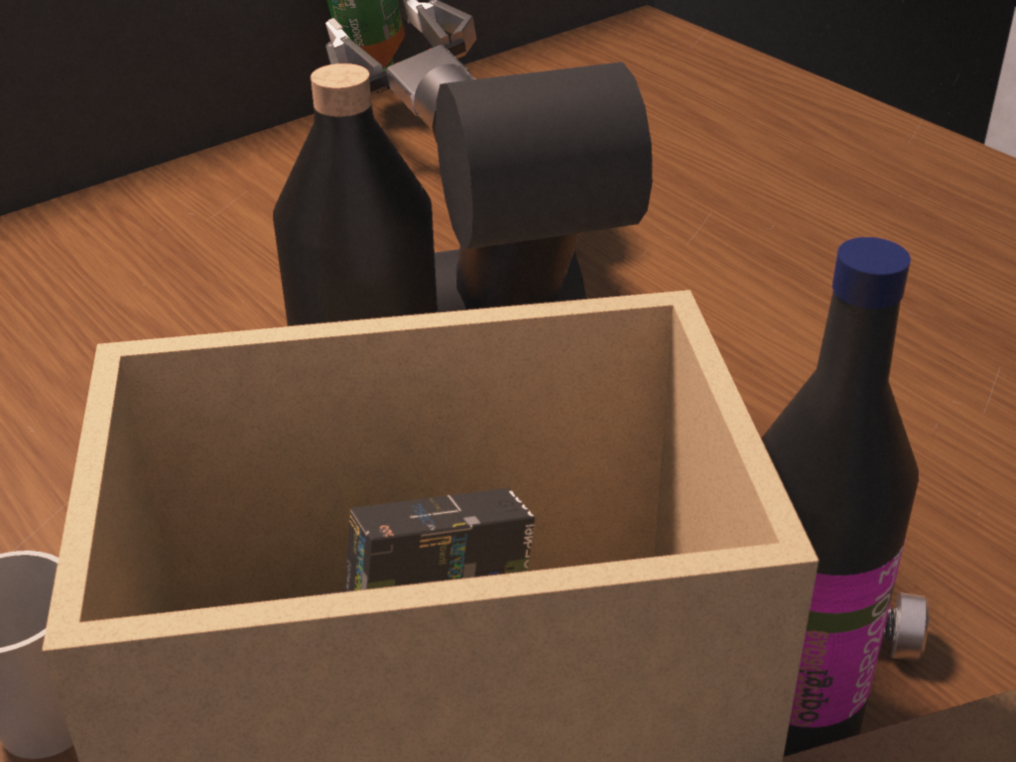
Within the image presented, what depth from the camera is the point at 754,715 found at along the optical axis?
0.57 meters

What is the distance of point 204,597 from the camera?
74.3 cm

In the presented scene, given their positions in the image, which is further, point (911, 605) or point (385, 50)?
point (385, 50)

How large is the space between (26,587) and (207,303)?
0.40m

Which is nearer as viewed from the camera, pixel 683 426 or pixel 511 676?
pixel 511 676

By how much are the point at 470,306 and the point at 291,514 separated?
18.1 centimetres

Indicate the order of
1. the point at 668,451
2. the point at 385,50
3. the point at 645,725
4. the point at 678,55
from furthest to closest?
1. the point at 678,55
2. the point at 385,50
3. the point at 668,451
4. the point at 645,725

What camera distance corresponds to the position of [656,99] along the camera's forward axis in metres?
1.38

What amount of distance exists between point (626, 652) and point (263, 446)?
242 mm

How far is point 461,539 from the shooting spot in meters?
0.62

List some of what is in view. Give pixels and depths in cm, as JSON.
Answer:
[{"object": "bottle", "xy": [371, 26], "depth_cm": 124.1}]

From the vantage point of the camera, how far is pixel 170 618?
501mm

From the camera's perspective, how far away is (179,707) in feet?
1.70

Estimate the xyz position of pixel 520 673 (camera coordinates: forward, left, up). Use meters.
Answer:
(0.536, -0.005, -0.119)

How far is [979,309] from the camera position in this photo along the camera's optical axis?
3.463ft

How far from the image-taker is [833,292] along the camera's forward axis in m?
0.56

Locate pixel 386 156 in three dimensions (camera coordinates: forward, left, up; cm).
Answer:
(69.7, 6.4, 11.9)

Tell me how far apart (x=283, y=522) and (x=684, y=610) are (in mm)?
272
